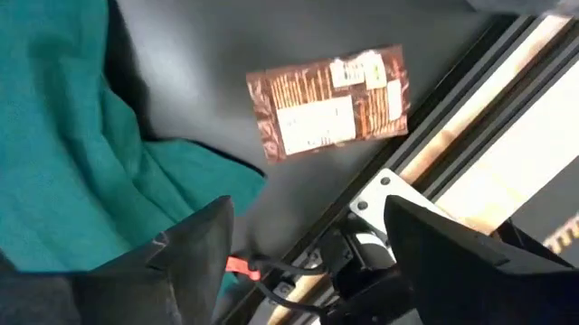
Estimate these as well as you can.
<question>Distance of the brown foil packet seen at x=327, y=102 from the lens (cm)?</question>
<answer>24.8 centimeters.</answer>
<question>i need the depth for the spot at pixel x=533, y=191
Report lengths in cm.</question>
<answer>31.6 centimeters.</answer>
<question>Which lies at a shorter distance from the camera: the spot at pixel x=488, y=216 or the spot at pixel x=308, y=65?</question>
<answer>The spot at pixel x=308, y=65.</answer>
